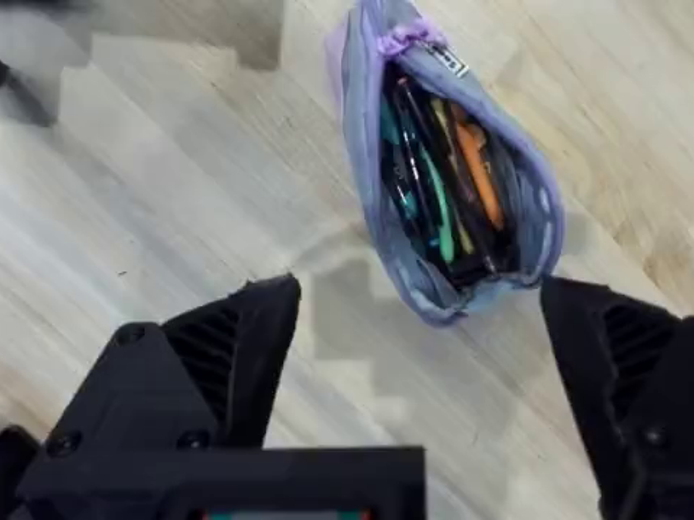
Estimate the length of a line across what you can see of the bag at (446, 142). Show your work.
True size ≈ 9.6 cm
Edges: (355, 183), (509, 116)
Size in the image = √((509 - 355)² + (183 - 116)²) = 168 px
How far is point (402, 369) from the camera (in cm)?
40.1
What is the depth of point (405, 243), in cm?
33.6
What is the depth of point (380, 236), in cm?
30.5
